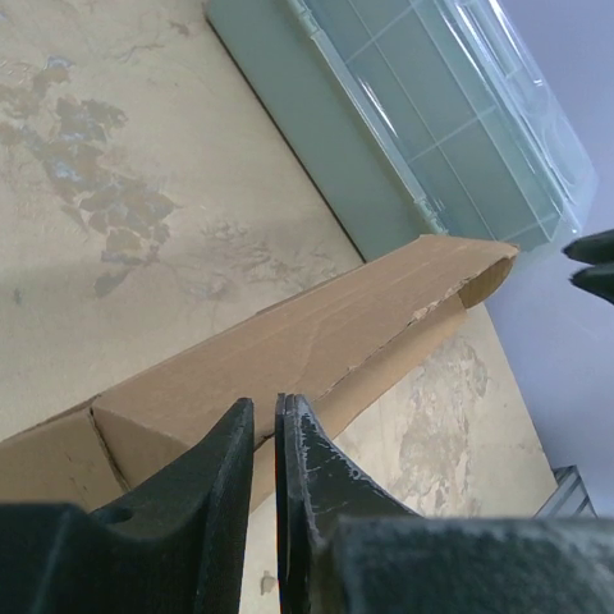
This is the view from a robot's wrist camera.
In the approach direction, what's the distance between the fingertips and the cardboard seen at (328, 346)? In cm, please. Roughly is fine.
4
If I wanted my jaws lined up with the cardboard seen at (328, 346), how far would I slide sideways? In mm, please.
right: 17
